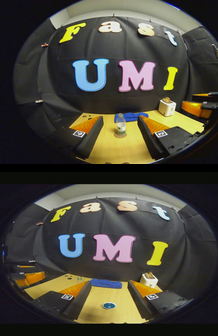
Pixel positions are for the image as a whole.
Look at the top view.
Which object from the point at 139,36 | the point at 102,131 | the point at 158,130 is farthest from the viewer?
the point at 139,36

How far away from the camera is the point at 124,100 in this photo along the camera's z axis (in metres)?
0.69

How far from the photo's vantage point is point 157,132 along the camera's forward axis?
0.06 metres

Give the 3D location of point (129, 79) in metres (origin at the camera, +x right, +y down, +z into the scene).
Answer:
(0.185, -0.027, 0.644)

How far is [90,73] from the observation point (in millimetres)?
648

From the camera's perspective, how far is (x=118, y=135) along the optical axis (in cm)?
40.5

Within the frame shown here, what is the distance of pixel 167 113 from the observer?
52.3 centimetres

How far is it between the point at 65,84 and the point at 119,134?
715 mm

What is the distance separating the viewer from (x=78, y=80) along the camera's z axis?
25.62 inches

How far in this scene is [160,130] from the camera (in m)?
0.06

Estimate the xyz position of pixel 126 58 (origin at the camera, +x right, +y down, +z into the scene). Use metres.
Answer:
(0.149, -0.243, 0.615)

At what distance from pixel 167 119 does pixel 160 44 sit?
926 millimetres

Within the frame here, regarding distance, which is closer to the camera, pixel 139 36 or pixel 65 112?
pixel 139 36

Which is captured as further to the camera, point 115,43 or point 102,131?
point 115,43

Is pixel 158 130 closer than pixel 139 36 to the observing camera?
Yes

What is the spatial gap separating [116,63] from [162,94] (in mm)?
645

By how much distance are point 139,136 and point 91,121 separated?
50.0cm

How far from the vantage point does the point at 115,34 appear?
0.58m

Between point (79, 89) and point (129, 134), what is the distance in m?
0.63

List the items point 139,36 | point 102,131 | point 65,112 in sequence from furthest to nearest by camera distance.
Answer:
point 65,112 > point 139,36 > point 102,131

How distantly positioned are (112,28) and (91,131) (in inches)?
33.82

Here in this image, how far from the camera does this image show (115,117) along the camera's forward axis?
679mm

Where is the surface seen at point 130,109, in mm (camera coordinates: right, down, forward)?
(222, 332, 709)
